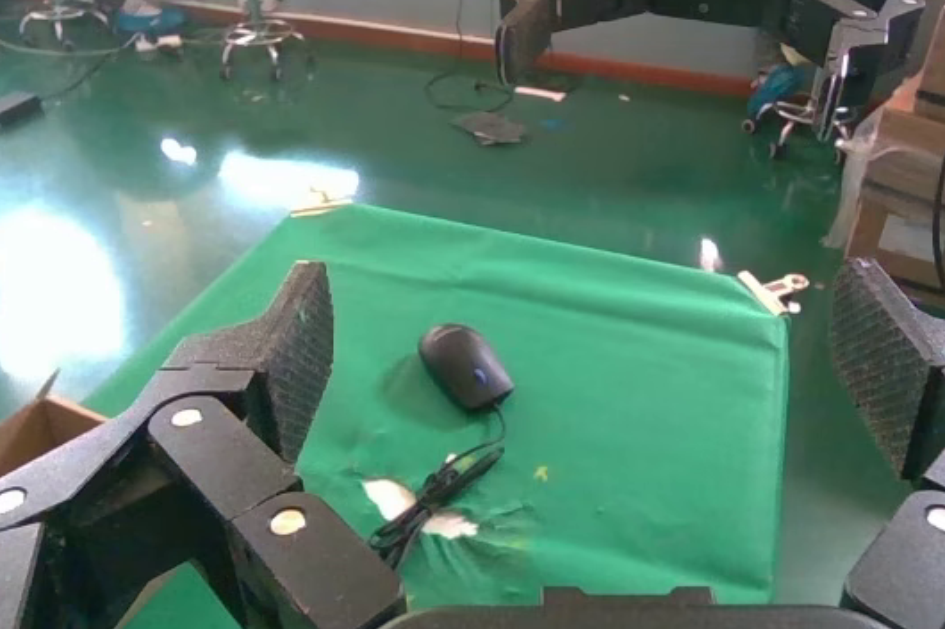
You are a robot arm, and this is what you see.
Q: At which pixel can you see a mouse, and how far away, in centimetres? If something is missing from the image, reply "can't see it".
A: <462, 366>, 67.5 centimetres
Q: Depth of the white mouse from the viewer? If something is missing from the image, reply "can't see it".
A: can't see it
